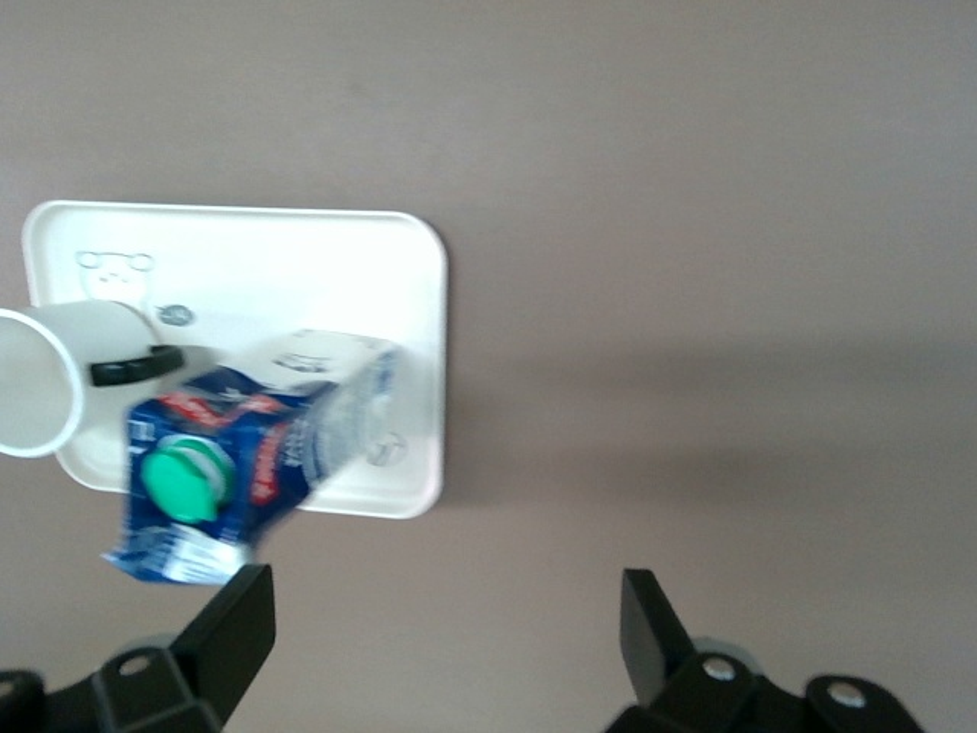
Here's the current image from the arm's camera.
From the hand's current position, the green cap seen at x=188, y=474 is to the left.
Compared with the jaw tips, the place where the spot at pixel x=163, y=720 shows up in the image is lower.
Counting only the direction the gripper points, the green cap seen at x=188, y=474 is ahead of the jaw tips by 7.4 centimeters.
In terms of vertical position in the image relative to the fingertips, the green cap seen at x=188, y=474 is further up.
